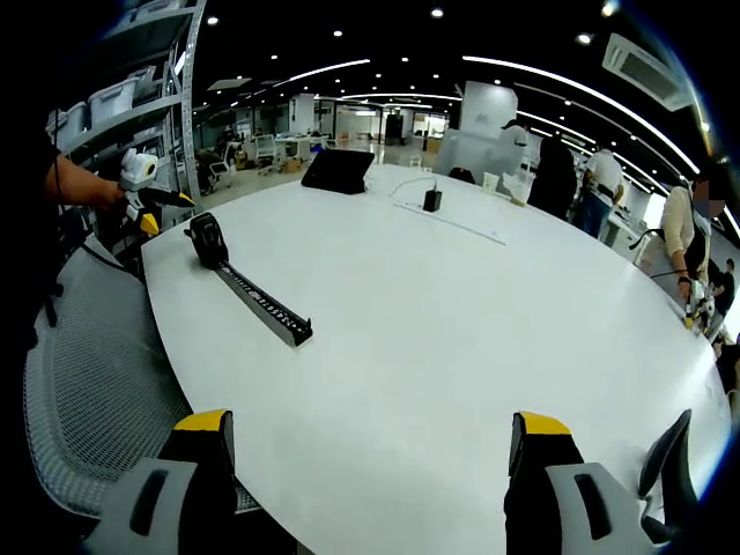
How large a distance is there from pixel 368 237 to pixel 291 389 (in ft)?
0.916

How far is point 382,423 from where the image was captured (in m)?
0.179

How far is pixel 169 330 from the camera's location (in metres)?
0.228

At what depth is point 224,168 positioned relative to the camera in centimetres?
337.8

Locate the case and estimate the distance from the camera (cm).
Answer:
(207, 239), 32.9 cm

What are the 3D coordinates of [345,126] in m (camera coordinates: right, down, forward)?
(-0.626, -3.806, 4.687)

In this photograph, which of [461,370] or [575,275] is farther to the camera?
[575,275]

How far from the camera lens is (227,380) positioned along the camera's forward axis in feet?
0.635

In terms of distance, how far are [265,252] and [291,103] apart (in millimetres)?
5989

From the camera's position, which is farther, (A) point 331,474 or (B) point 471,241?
(B) point 471,241

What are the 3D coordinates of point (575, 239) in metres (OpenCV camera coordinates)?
(0.591, -0.152, 0.520)

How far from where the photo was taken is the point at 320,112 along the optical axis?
4.500 meters

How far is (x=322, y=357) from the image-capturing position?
8.89 inches

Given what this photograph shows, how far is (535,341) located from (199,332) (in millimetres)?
403

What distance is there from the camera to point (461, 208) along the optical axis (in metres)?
0.551

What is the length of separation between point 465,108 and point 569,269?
4.424 metres

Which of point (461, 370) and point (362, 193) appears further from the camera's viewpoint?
point (362, 193)

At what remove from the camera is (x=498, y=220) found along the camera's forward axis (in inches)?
20.63
